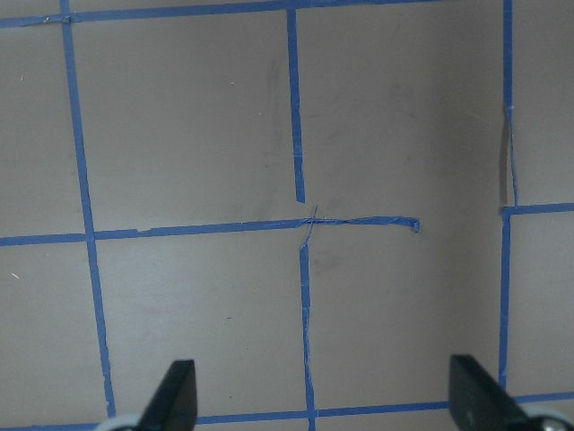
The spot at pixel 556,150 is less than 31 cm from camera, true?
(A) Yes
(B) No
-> (B) No
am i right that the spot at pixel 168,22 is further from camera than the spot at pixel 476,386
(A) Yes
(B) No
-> (A) Yes
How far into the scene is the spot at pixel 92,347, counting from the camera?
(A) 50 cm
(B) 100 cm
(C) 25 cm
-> (A) 50 cm
